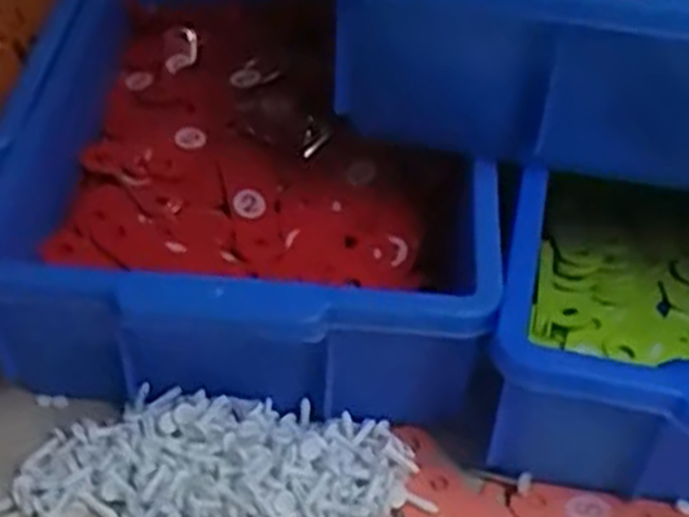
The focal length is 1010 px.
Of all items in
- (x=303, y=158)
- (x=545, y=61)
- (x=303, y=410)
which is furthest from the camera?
(x=303, y=158)

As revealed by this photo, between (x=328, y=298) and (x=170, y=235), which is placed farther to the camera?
(x=170, y=235)

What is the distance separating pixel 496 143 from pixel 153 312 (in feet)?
0.63

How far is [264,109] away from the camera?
0.60 meters

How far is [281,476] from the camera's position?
45.1 centimetres

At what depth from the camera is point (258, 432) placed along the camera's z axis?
458 millimetres

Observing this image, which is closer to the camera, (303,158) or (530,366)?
(530,366)

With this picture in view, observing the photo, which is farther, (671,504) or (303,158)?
(303,158)

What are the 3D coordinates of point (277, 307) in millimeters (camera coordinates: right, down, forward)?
(-29, 21, 430)

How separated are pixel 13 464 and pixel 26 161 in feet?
0.51

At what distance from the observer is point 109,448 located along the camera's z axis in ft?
1.52

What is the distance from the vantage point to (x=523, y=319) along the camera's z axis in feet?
1.41

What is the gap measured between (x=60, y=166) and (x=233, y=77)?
12.4 cm

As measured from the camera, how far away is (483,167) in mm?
504

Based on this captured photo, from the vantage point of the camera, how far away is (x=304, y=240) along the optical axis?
53.8 cm

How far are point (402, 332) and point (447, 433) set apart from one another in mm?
84

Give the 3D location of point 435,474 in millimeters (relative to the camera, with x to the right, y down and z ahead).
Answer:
(44, 104, 481)

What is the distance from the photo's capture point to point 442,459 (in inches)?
19.31

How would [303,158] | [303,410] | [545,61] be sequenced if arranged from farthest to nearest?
[303,158], [303,410], [545,61]

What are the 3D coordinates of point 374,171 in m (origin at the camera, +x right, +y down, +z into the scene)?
(0.017, -0.048, 0.567)

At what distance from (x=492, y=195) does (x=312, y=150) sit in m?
0.14

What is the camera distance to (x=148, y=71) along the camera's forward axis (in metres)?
0.63

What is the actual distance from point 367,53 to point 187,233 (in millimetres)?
134
